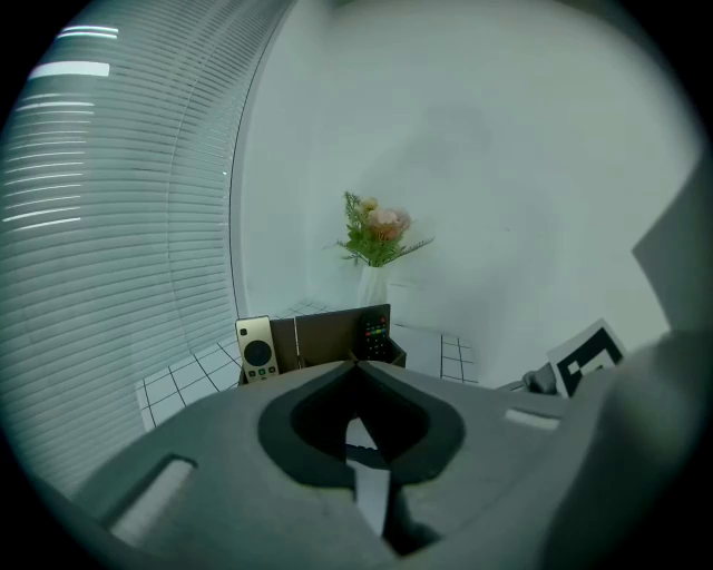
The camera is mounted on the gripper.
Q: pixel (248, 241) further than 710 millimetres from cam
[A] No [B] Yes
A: [A]
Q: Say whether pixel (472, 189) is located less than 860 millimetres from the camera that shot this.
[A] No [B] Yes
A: [B]
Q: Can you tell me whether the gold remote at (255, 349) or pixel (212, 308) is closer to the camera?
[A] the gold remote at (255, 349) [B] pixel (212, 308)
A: [A]
